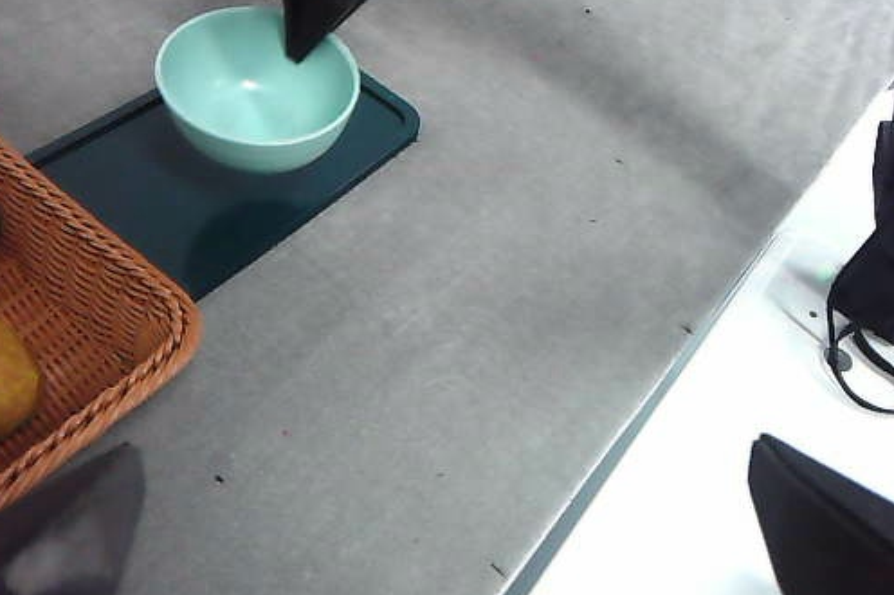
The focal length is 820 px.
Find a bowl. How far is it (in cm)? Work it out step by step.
Location: (258, 110)
Opposite edges: (161, 50), (344, 127)
Size in pixels = √((344 - 161)² + (127 - 50)²) = 199 px
Physical size ≈ 12.7 cm
Depth = focal length × physical size / size in pixels = 820 × 12.7 / 199 = 52.3 cm
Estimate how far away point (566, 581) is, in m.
0.440
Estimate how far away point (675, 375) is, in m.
0.539
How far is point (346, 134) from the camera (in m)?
0.617
